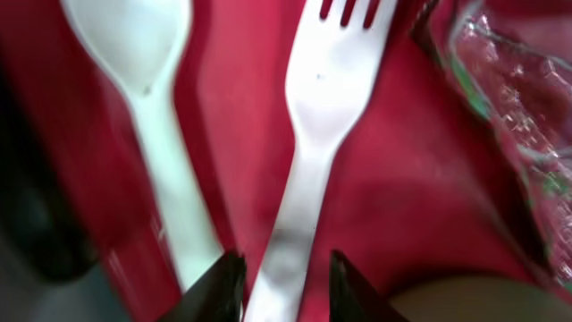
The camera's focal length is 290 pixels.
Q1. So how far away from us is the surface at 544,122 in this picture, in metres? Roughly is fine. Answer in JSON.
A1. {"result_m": 0.09}

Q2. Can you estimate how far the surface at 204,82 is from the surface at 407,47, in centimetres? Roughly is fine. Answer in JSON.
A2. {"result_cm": 6}

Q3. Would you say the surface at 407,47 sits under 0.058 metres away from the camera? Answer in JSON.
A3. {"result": false}

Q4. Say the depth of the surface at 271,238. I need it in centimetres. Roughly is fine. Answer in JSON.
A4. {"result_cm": 11}

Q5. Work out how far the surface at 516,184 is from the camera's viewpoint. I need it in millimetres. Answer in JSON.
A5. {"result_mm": 103}

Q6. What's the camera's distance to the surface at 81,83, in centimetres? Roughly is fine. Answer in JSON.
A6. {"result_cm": 9}

